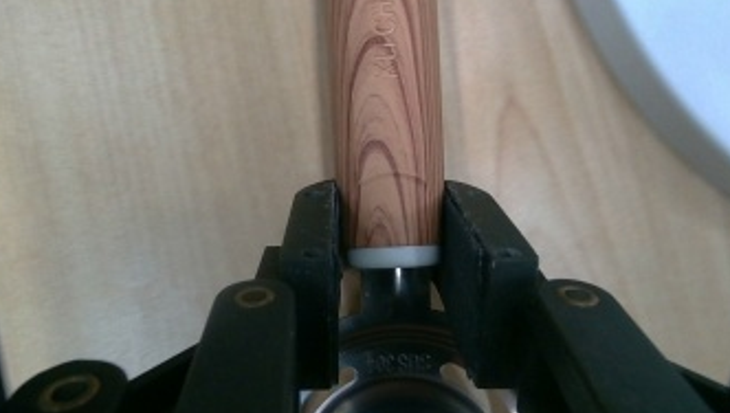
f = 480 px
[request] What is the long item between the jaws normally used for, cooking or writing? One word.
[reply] Cooking
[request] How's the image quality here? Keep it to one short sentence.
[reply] The image is a bit soft and grainy, but the main objects are clear enough to make out.
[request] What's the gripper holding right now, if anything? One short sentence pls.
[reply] It's holding a utensil by its brown wood-grain handle.
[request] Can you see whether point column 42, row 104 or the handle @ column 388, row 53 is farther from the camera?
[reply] Point column 42, row 104.
